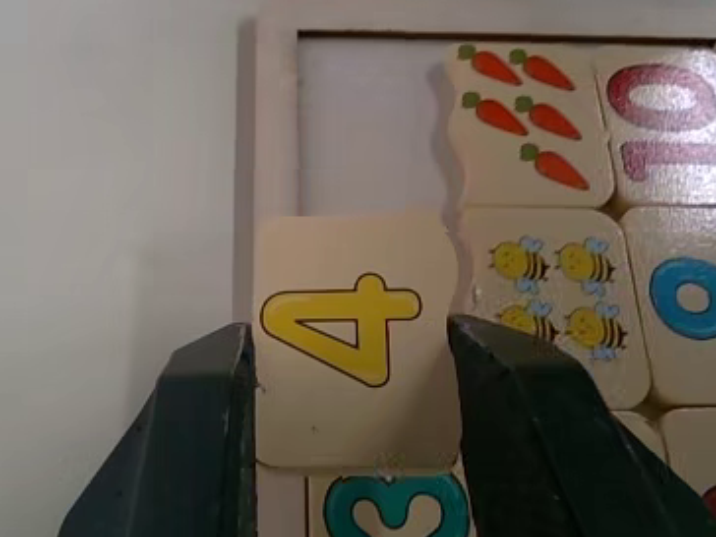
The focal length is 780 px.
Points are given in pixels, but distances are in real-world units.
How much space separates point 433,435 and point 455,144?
2.76 inches

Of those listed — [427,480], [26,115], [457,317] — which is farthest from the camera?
[26,115]

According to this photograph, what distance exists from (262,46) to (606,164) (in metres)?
0.071

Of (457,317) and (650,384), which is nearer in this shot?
(457,317)

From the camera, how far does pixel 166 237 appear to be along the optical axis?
0.141 metres

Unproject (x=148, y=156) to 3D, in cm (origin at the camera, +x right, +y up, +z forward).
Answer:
(-4.1, 2.2, 14.7)

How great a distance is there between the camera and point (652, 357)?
0.135 meters

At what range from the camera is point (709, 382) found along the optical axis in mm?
134

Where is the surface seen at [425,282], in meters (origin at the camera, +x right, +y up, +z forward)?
(0.009, -0.002, 0.103)

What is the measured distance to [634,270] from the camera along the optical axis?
141 millimetres

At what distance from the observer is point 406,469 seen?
94mm

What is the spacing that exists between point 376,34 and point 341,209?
42 mm

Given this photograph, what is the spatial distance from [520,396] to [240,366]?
31mm

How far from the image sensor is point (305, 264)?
0.341 feet

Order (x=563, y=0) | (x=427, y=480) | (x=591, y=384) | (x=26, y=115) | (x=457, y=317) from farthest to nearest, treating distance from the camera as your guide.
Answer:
(x=563, y=0)
(x=26, y=115)
(x=427, y=480)
(x=457, y=317)
(x=591, y=384)

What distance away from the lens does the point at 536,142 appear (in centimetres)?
15.0

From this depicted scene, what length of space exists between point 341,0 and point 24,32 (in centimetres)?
6.8

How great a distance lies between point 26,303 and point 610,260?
4.10 inches

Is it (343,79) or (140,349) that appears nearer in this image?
(140,349)

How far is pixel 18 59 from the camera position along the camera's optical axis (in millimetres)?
153

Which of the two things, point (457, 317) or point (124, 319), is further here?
point (124, 319)

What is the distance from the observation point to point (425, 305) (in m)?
0.102

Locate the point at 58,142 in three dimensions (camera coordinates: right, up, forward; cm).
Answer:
(-5.9, 2.5, 14.6)
